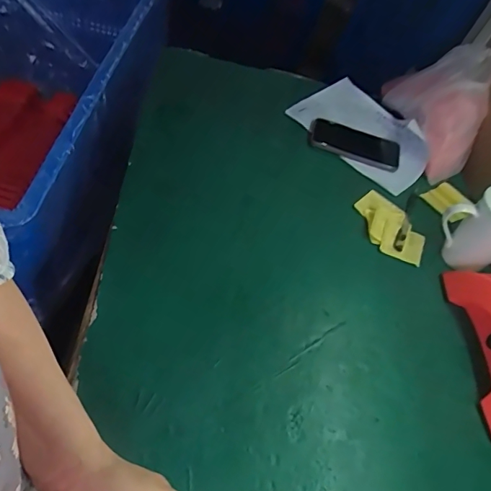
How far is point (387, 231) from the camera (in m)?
0.693
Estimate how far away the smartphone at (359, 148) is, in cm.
80.2
